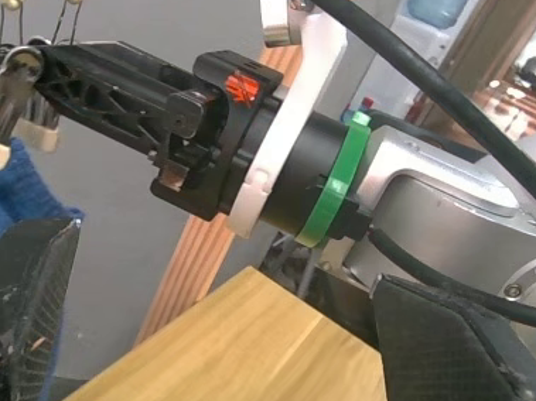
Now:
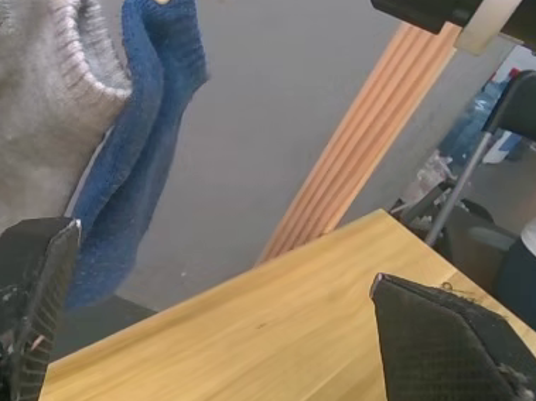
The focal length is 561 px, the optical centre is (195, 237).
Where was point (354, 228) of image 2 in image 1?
[225, 289]
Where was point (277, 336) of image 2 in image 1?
out of view
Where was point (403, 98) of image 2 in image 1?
hidden
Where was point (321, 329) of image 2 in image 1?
out of view
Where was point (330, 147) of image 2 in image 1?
[190, 221]
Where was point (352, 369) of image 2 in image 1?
out of view
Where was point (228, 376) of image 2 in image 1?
out of view
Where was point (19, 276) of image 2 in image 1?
on the gripper
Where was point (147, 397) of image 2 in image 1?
out of view
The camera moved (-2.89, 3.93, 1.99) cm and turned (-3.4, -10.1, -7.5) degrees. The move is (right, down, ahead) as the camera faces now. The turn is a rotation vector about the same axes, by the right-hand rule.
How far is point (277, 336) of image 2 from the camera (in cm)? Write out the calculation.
In image 1: out of view, so can't triangulate
Depth: about 40.1 cm
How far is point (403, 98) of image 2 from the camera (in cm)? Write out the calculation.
In image 1: hidden, so can't triangulate
Depth: about 43.6 cm
